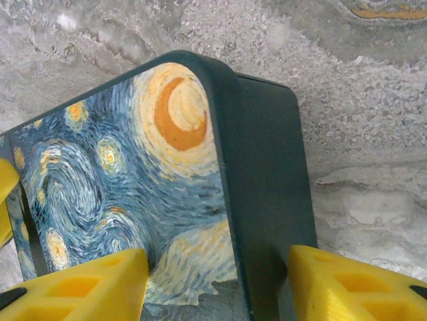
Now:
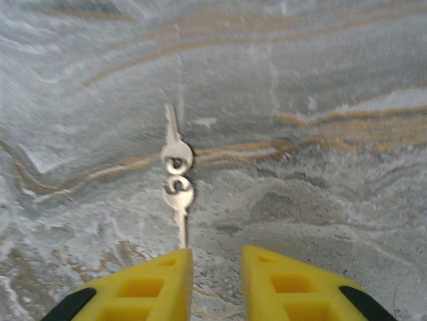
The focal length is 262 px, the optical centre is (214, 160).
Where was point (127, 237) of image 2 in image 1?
out of view
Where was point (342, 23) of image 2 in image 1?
out of view
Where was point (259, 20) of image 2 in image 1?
out of view
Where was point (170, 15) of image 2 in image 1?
out of view
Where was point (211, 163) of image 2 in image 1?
out of view
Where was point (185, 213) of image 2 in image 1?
out of view
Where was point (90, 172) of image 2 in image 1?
out of view
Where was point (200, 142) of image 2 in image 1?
out of view
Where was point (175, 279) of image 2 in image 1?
on the gripper
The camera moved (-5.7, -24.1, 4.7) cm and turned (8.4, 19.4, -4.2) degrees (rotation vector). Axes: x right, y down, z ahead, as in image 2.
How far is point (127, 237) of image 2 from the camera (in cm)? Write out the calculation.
Match in image 1: out of view, so can't triangulate
Depth ≈ 11.7 cm
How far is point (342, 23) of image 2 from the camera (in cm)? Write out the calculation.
Match in image 1: out of view, so can't triangulate
Depth ≈ 9.5 cm
